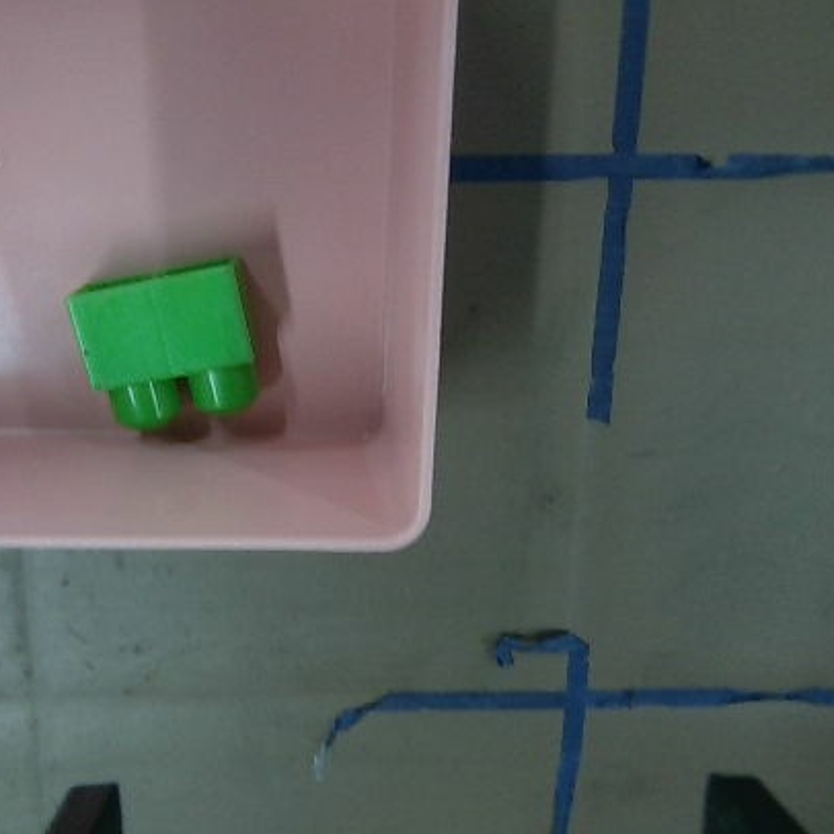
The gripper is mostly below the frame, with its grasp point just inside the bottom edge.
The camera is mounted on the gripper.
Along the line the hand is pointing, how far ahead of the fingertips does the green block at (153, 331) lie, in centimetres? Reply in plain English.
About 20.7 cm.

Would you say the end effector should go up or down, in its camera view, to point directly at the green block at (153, 331)? Reply in plain English.
It has to go up to point at the green block at (153, 331).

Lateral shift needed to align the end effector with the green block at (153, 331), in centimetres? Reply in plain English.
8.1 cm to the left, roughly.

